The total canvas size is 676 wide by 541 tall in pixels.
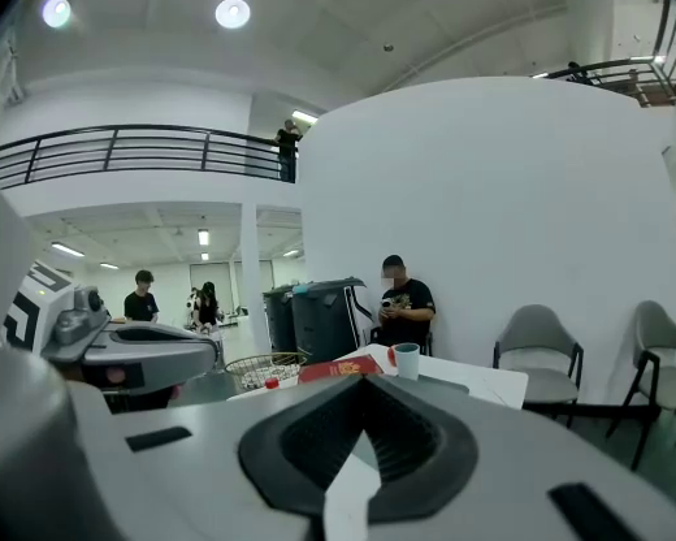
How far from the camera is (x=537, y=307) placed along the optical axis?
847mm

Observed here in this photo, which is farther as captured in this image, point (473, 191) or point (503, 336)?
point (473, 191)

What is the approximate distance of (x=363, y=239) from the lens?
2.089m

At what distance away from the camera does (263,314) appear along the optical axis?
2.865 metres

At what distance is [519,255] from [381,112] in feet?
6.334

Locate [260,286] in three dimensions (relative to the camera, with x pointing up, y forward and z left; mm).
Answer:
(-237, 2897, 1168)

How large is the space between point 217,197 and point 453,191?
2.964 m

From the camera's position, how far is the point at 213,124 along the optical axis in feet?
9.239

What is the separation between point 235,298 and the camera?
5703 mm

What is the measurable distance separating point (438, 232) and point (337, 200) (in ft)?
4.680

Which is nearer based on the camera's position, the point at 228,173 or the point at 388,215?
the point at 388,215

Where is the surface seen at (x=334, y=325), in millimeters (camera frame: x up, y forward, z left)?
(-458, 1595, 32)

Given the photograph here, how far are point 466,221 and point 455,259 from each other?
0.946ft

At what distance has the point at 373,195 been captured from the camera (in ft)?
6.338

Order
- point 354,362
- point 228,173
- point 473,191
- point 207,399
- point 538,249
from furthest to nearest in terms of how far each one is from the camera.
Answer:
point 228,173, point 207,399, point 473,191, point 538,249, point 354,362

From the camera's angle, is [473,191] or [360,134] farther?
[360,134]

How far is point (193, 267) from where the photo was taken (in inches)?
216.75

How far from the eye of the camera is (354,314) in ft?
5.545

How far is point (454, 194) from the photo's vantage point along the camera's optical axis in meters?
1.269

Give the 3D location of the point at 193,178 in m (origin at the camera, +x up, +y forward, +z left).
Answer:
(1.318, 2.419, 2.106)

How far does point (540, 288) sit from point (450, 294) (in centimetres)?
63.6

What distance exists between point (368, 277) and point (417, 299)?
2.392 feet

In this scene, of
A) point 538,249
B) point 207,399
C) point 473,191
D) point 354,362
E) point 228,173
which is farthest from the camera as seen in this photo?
point 228,173
